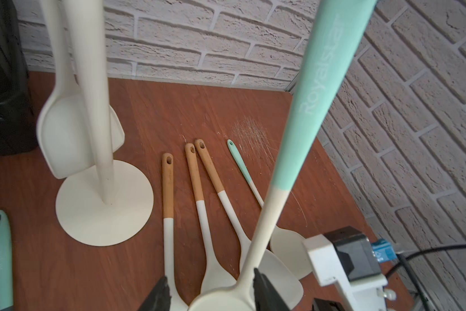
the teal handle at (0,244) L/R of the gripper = left
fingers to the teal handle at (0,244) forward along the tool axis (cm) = 11.4
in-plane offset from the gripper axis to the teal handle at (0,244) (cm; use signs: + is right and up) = [-27.1, -9.3]
